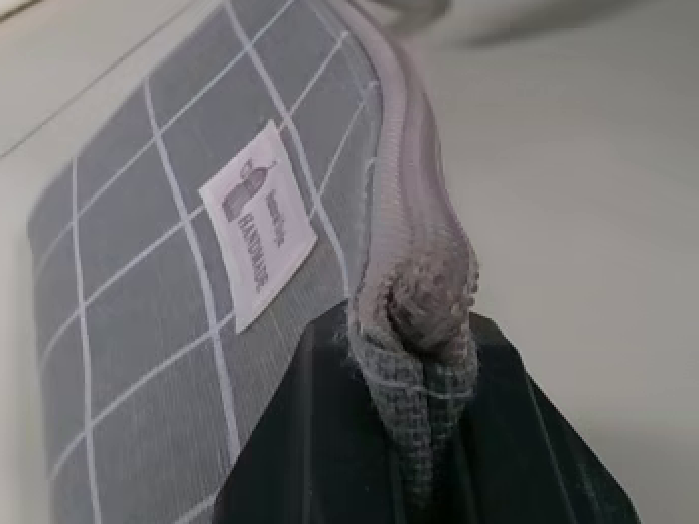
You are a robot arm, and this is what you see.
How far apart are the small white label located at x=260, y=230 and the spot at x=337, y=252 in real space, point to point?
About 1.0 inches.
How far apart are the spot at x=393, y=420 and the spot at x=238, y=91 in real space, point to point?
About 5.2 inches.
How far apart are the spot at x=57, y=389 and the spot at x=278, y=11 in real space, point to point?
About 4.1 inches.
